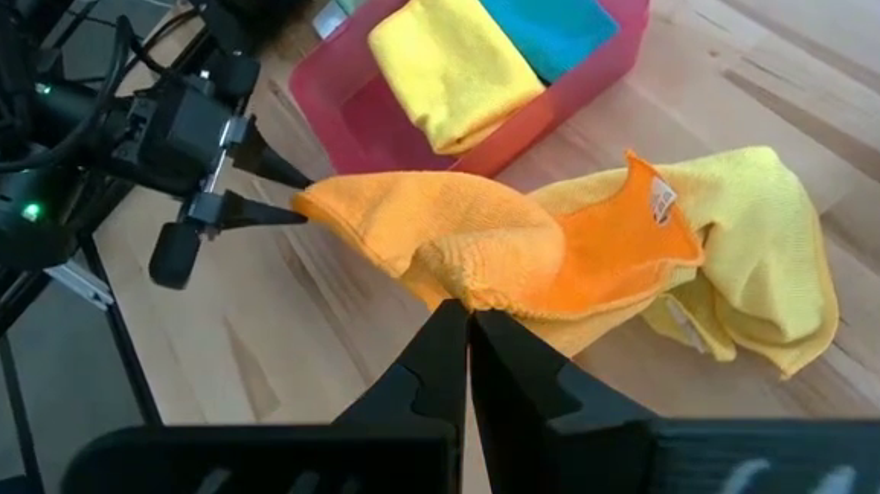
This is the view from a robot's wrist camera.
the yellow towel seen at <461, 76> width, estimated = 0.096 m.
